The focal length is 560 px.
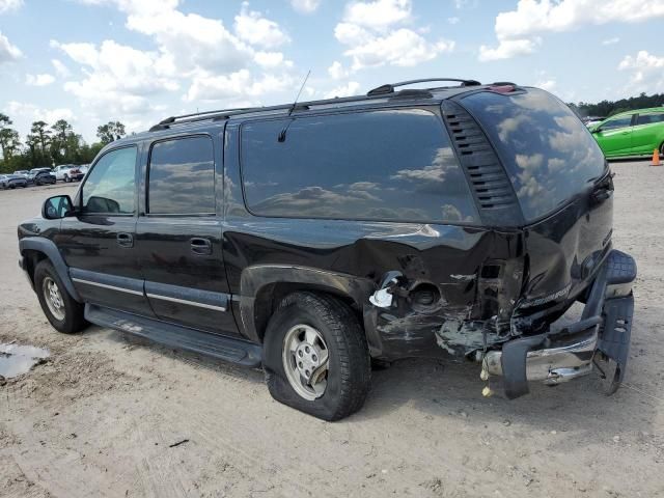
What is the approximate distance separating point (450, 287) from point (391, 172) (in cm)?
70

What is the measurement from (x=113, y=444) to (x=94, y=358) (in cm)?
170

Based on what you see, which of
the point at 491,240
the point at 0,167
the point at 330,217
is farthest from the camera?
the point at 0,167

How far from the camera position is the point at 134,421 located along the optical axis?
148 inches

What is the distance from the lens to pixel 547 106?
11.6 feet

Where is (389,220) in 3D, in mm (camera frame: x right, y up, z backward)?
(310, 154, -3023)

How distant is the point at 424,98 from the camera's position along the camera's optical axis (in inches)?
121

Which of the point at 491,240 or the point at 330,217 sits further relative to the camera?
the point at 330,217

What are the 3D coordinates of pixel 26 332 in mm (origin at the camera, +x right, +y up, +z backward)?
(-3246, -887, -5961)

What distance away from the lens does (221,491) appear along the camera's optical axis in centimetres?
295

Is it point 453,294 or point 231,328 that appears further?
point 231,328

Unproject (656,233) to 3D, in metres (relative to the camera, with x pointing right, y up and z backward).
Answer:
(4.26, 0.20, -7.37)

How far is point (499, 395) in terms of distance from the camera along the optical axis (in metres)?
3.62

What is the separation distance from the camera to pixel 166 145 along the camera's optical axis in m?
4.30

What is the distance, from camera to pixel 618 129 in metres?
16.8

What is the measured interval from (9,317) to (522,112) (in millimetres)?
6084

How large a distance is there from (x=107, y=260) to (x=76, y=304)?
3.56 feet

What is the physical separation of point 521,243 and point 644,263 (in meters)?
4.26

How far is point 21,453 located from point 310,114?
2794mm

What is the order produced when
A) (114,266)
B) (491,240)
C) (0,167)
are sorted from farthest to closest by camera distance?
(0,167) → (114,266) → (491,240)

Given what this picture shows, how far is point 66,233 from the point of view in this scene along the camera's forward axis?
5.21 metres

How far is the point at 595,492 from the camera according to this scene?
2.63 metres
